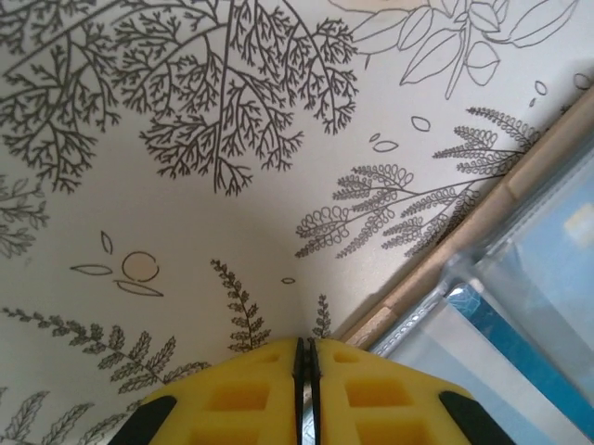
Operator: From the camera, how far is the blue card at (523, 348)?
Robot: 0.104 m.
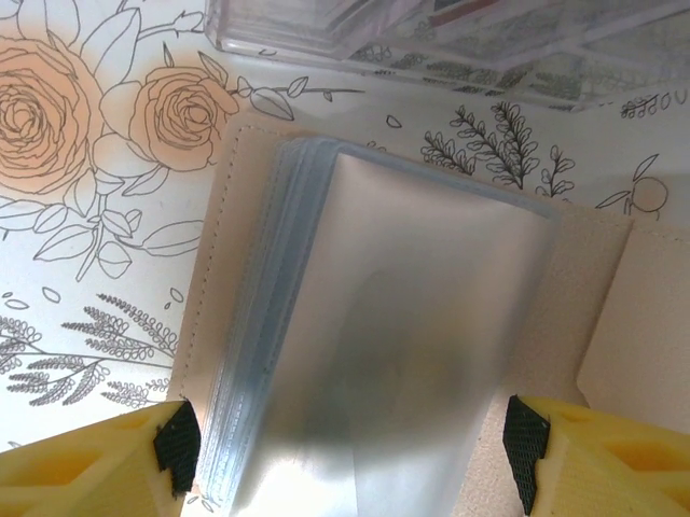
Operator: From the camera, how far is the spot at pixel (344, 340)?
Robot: 0.096 m.
